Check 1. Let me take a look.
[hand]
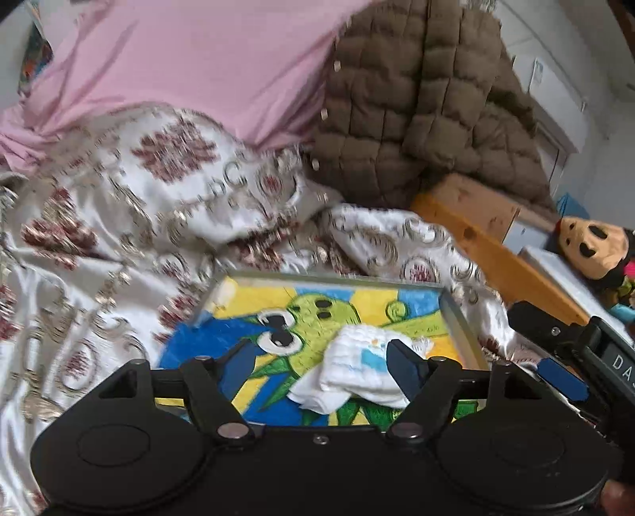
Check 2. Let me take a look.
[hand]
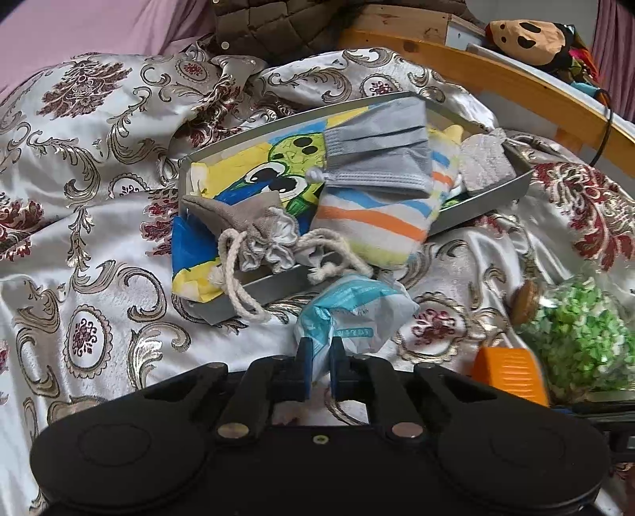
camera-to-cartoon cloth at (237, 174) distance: 36 cm
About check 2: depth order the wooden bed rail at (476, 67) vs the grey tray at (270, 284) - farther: the wooden bed rail
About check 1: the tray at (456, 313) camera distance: 40 cm
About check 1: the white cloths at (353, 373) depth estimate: 27 cm
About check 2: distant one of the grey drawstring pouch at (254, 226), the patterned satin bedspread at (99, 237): the patterned satin bedspread
